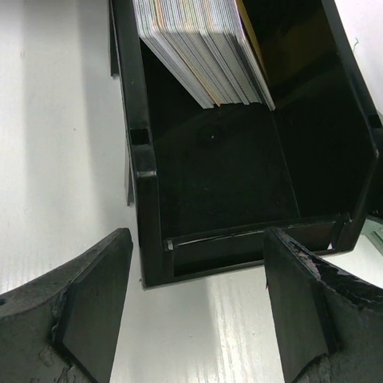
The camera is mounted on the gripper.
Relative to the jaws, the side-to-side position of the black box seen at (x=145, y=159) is 2.0 cm left.
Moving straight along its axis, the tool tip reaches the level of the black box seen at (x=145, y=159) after 1.5 cm.
